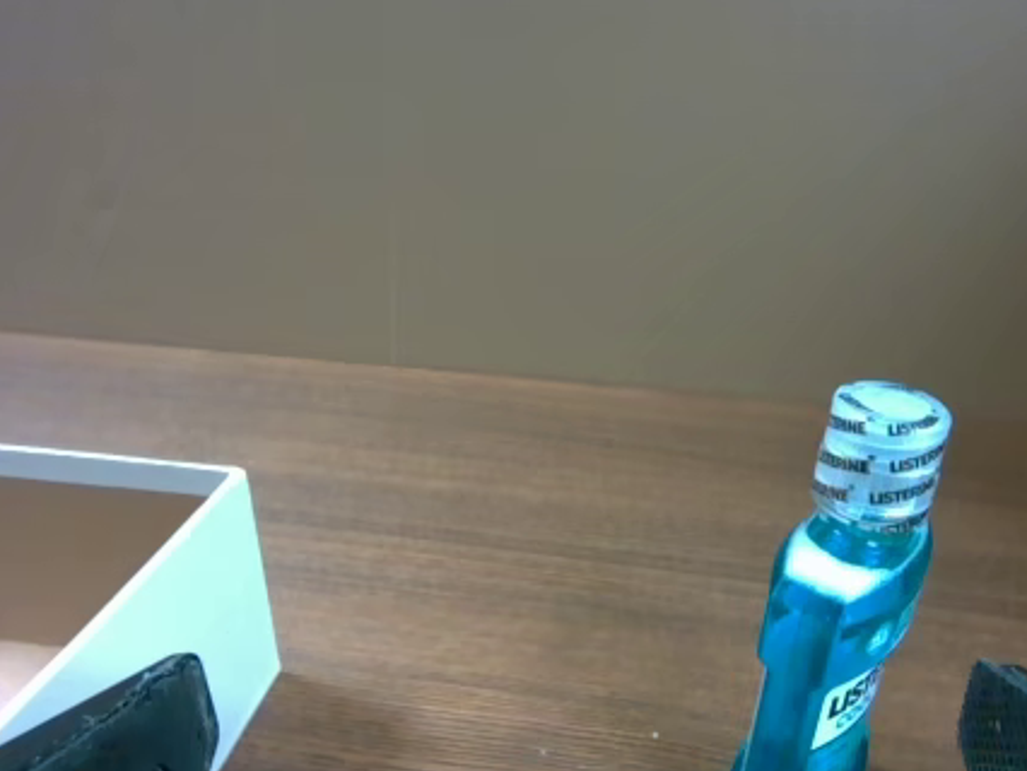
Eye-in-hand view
The actual distance between the white cap at pixel column 890, row 422 and the box at pixel column 49, row 567 is close to 33.5 cm.
The span of the white cap at pixel column 890, row 422 from edge to edge is 3.1 cm.
Ranking the box and the white cap at pixel column 890, row 422 by depth, the farther comes out as the box.
